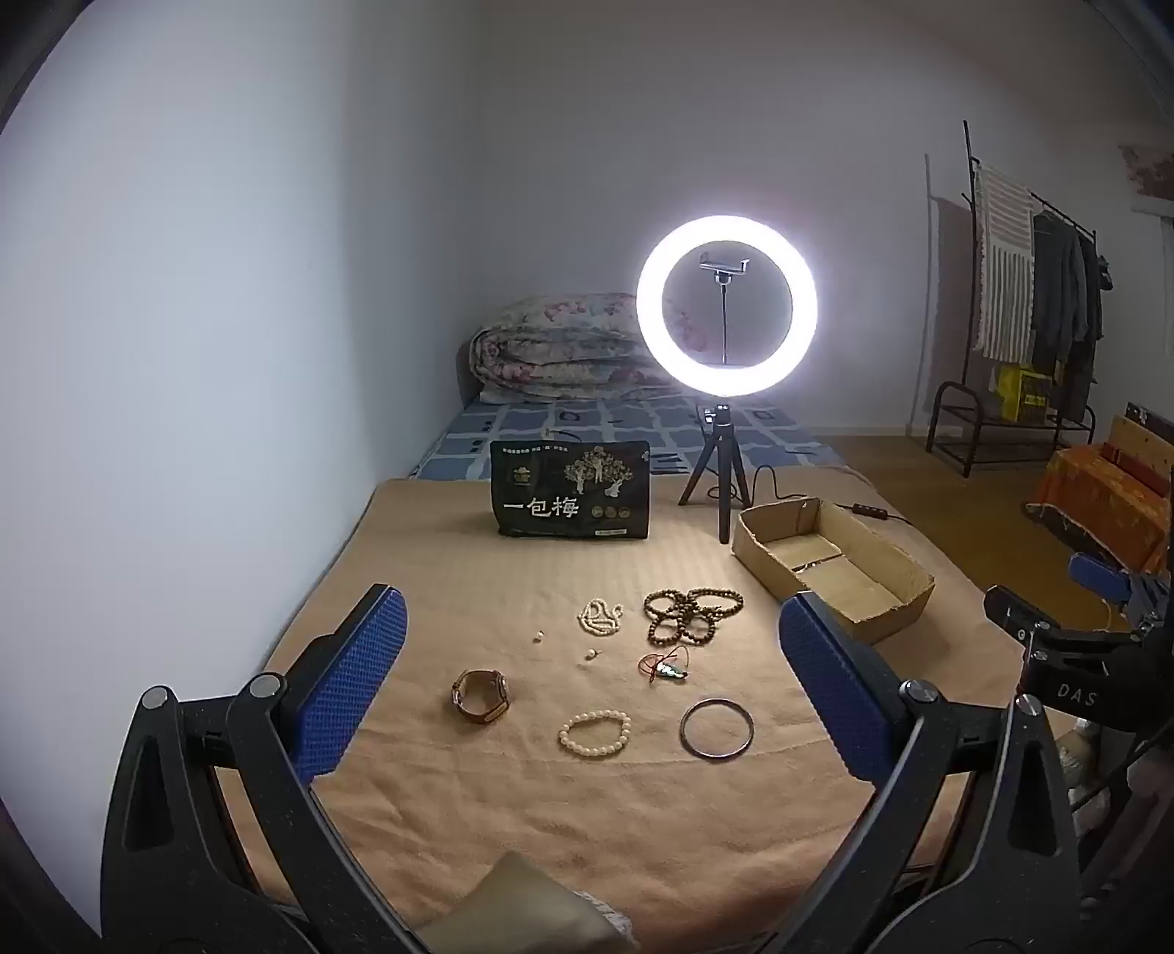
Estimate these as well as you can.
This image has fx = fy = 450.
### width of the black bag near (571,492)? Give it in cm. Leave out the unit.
14.5

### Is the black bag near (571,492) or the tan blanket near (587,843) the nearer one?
tan blanket

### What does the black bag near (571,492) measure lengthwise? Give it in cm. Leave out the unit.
23.5

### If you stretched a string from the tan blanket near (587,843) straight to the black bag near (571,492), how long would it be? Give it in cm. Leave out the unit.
47.7

